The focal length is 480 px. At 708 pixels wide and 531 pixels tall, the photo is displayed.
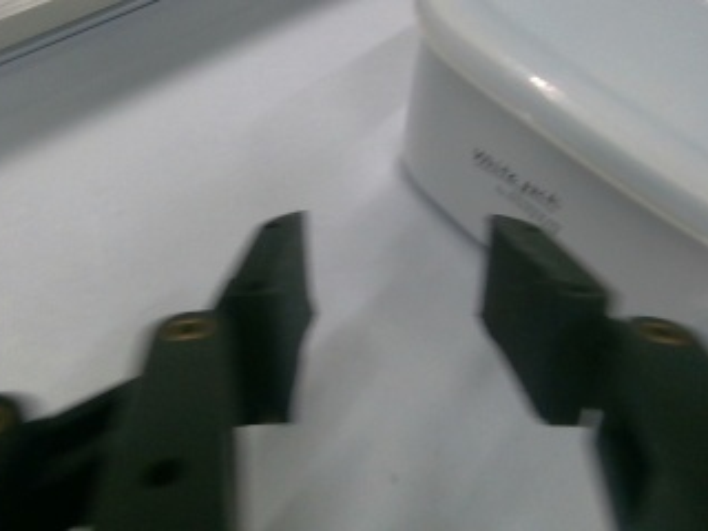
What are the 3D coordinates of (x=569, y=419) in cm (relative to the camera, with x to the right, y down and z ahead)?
(3.8, 2.7, 8.2)

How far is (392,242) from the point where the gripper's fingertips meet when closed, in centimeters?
4.2

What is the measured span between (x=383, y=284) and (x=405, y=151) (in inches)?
1.91

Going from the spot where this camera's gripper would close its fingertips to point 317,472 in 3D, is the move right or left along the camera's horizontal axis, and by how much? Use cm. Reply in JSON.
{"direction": "left", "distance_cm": 2.1}

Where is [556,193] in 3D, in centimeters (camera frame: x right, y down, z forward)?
(4.5, -1.6, 10.7)

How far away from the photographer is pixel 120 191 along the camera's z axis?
156mm

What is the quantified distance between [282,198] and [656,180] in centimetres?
10.6

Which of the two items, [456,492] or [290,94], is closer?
[456,492]

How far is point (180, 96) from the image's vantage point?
0.585 feet

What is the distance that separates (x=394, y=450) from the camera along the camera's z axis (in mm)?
122

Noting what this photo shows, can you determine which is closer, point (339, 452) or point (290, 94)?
point (339, 452)

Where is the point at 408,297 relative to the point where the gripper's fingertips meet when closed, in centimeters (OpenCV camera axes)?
(0.4, 0.8, 3.2)

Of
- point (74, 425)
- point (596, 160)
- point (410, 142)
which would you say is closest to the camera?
point (74, 425)

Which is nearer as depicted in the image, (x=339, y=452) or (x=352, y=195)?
(x=339, y=452)

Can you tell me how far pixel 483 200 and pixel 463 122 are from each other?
0.075 ft

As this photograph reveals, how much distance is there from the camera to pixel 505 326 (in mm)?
98

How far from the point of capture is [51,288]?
13.8 centimetres

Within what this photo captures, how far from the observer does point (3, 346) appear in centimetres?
12.9

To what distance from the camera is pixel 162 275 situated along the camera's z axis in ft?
0.466

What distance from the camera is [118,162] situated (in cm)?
16.1

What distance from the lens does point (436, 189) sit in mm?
155

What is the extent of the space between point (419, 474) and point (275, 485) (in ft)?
0.116

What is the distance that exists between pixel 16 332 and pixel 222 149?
82 millimetres

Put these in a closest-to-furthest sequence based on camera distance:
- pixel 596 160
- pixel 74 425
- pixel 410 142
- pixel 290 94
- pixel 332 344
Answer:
pixel 74 425
pixel 596 160
pixel 332 344
pixel 410 142
pixel 290 94

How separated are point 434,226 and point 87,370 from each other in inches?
4.27

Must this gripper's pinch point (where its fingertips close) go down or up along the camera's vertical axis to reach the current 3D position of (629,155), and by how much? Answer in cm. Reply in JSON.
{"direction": "up", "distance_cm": 2.5}

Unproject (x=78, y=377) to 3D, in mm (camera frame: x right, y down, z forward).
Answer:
(-72, 29, 126)
